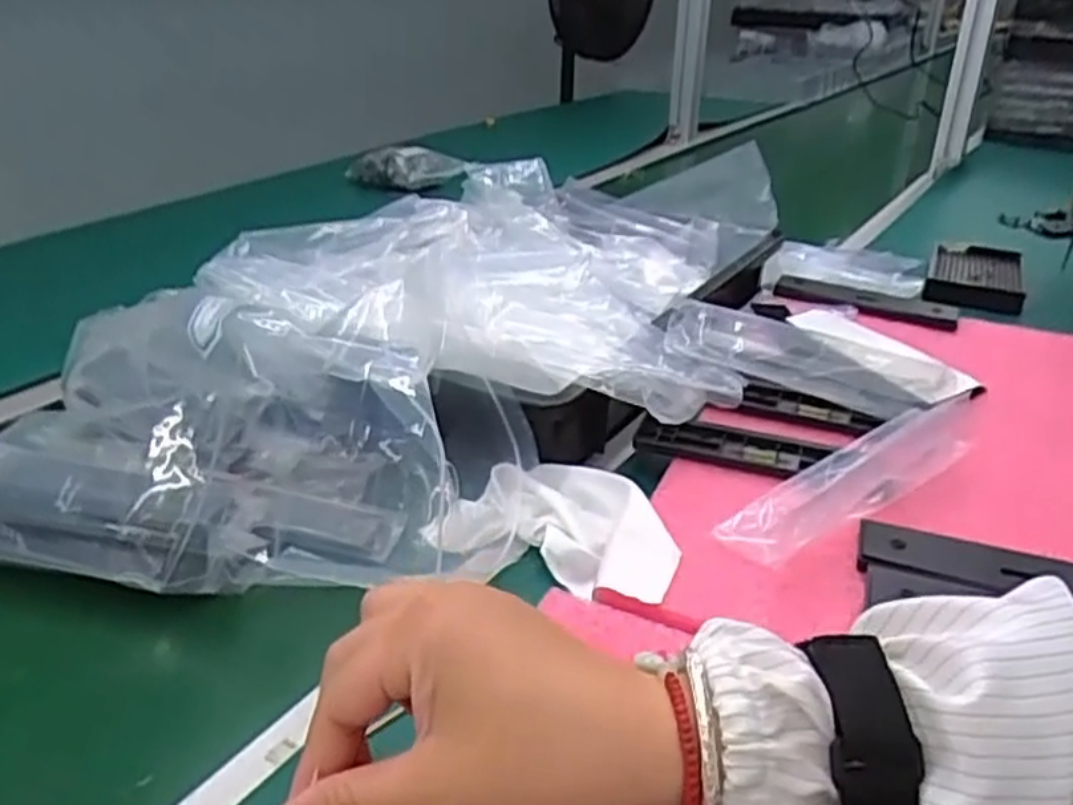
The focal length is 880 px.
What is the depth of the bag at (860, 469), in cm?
53.6
